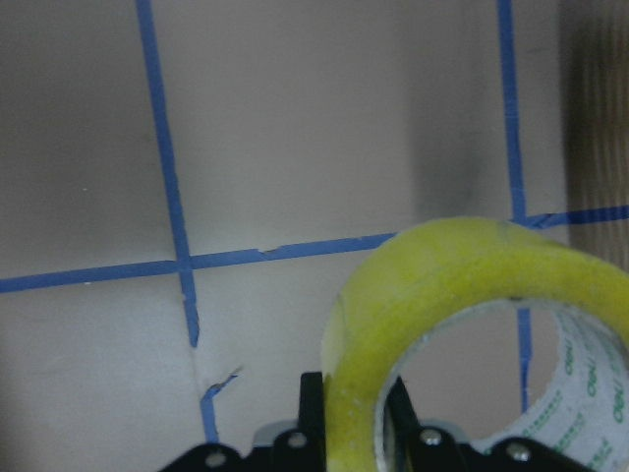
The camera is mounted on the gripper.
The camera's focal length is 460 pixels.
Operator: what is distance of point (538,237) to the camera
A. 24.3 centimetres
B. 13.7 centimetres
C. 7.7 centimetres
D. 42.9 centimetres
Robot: B. 13.7 centimetres
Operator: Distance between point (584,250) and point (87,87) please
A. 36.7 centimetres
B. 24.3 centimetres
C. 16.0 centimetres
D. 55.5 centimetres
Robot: A. 36.7 centimetres
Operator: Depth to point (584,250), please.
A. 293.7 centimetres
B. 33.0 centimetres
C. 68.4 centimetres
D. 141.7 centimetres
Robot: B. 33.0 centimetres
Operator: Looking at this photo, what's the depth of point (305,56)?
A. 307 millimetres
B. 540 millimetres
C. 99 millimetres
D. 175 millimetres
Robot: A. 307 millimetres
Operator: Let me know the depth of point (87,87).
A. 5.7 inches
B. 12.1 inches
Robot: B. 12.1 inches
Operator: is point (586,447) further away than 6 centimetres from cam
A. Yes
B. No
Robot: A. Yes
